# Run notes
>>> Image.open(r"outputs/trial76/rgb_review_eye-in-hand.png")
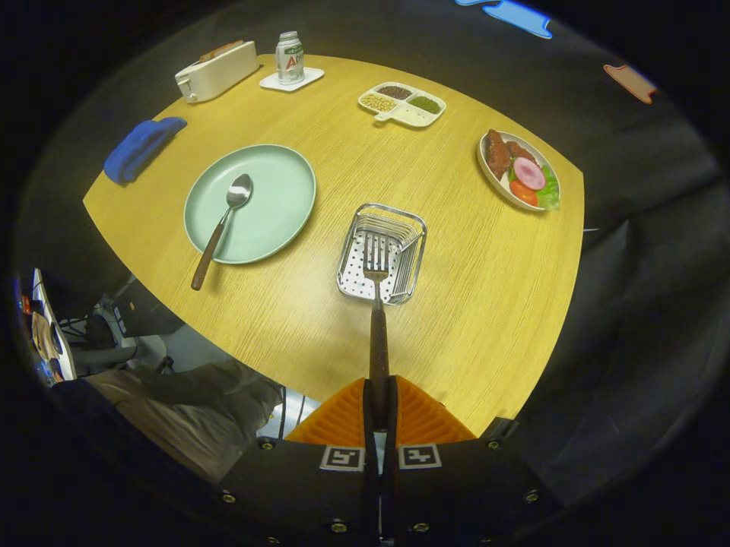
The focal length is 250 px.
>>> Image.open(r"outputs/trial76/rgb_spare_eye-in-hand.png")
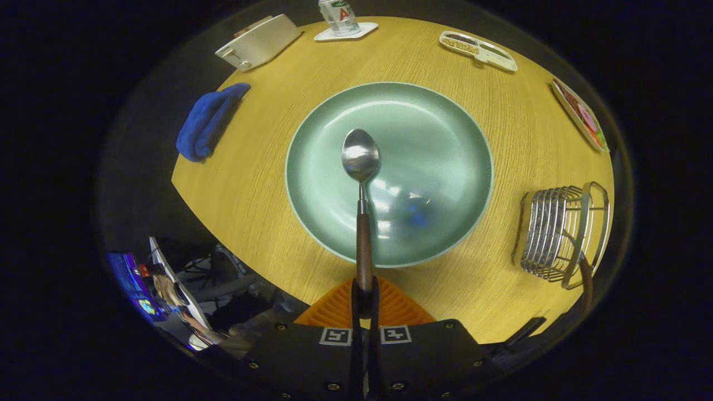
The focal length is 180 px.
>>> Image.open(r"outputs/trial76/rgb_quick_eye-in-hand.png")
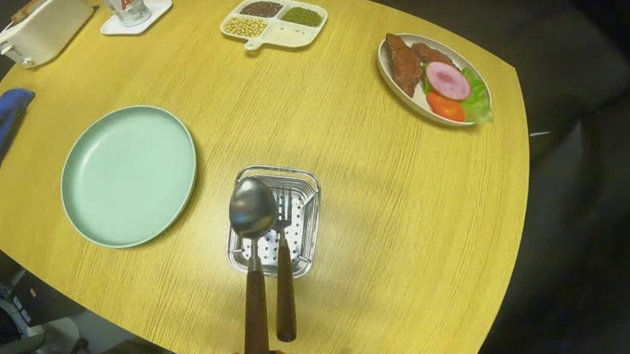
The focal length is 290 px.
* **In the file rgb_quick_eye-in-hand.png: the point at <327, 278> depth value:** 332 mm
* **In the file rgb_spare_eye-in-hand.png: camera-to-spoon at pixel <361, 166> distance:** 176 mm
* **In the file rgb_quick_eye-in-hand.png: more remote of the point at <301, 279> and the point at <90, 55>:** the point at <90, 55>
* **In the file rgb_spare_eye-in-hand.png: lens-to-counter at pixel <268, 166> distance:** 222 mm
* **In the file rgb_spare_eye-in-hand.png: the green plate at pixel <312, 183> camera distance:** 194 mm
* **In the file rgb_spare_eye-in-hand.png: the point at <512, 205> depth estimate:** 156 mm
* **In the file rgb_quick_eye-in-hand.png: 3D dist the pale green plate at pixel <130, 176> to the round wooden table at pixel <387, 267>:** 362 mm
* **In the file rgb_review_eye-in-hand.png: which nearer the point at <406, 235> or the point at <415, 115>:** the point at <406, 235>
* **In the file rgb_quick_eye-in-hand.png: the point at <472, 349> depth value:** 328 mm
